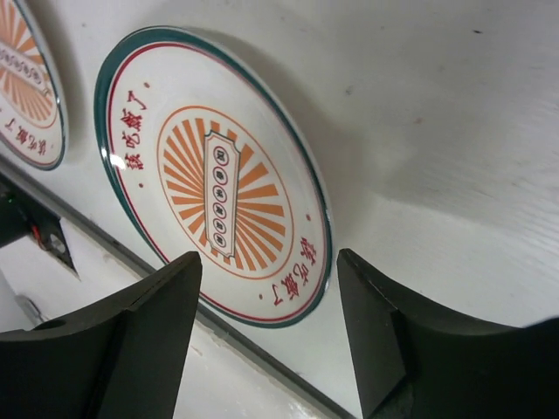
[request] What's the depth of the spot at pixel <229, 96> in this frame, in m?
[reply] Around 0.182 m.
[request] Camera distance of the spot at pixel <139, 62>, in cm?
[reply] Roughly 19.7 cm from the viewpoint.
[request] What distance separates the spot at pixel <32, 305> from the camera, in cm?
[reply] Looks like 84.2 cm.
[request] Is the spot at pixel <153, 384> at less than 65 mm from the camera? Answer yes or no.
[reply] No
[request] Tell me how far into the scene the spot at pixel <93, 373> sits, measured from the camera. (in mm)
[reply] About 65 mm.
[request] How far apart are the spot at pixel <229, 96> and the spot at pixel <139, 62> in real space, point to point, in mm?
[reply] I get 62 mm.
